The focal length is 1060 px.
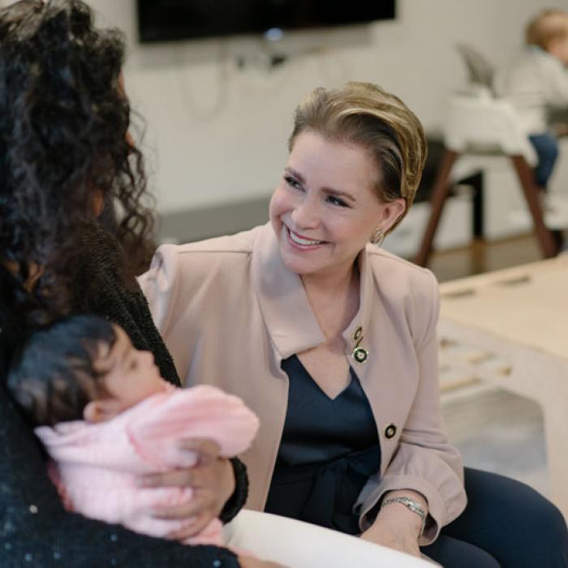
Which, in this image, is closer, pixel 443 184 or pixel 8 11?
pixel 8 11

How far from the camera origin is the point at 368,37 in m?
4.83

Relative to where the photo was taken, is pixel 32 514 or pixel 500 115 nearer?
pixel 32 514

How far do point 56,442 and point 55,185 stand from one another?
26cm

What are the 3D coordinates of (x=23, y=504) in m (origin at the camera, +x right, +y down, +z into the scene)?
(-0.25, 0.21, 1.03)

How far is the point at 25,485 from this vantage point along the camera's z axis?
40.8 inches

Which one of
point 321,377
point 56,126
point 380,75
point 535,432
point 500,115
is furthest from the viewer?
point 380,75

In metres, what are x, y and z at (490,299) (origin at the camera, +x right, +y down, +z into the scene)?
(0.52, 0.04, 2.68)

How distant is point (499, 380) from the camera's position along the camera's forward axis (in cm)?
240

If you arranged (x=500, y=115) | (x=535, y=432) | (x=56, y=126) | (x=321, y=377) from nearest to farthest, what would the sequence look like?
1. (x=56, y=126)
2. (x=321, y=377)
3. (x=535, y=432)
4. (x=500, y=115)

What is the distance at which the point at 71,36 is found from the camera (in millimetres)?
1055

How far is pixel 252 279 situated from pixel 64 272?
1.78 ft

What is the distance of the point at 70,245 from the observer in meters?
1.06

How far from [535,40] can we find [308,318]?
3.36 m

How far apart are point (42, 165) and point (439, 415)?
918 mm

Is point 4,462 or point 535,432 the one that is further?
point 535,432

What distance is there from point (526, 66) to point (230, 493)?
363 cm

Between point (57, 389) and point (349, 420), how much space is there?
26.7 inches

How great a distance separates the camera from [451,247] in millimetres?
5066

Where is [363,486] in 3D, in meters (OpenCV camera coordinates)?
(0.13, 0.32, 1.68)

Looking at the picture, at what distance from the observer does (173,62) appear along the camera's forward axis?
430 centimetres

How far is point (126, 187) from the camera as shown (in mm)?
1235

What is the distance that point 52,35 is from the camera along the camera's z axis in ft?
3.45
